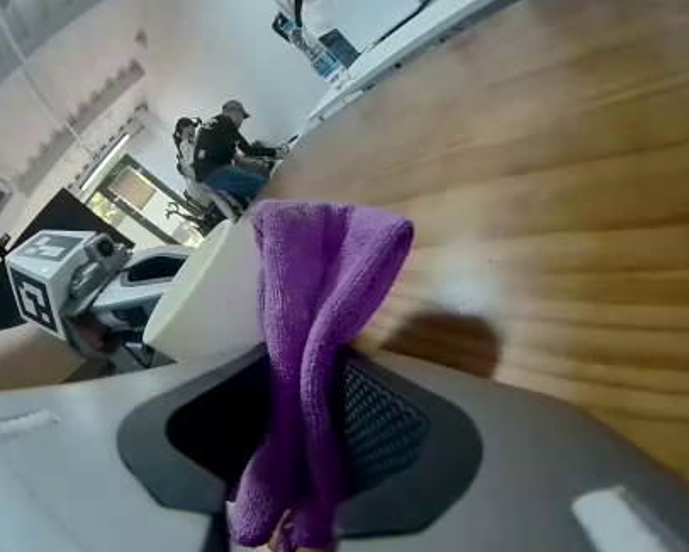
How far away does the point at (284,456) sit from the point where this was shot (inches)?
3.6 inches
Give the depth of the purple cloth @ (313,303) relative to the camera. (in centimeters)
9.9 centimeters
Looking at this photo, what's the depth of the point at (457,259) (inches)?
5.4 inches
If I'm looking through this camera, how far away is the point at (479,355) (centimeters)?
10.6 centimeters
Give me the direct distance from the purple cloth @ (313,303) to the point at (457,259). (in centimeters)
8.5 centimeters
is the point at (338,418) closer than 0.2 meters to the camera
yes
